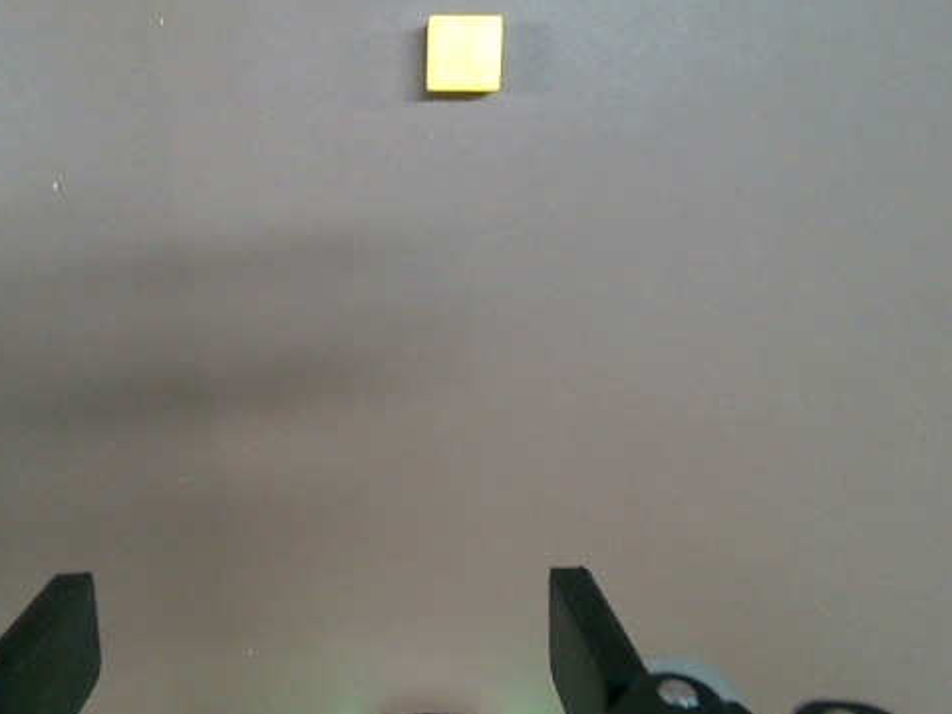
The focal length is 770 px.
[request] up/down in my cam frame to face the yellow block
1: down
2: up
[reply] 2
[request] How far should the hand move laterally to line up with the yellow block?
1: 7.7 centimetres to the right
2: 7.7 centimetres to the left
[reply] 1
[request] Looking at this photo, what's the depth of the yellow block?
1: 53.6 centimetres
2: 6.8 centimetres
3: 13.6 centimetres
4: 27.0 centimetres
[reply] 1
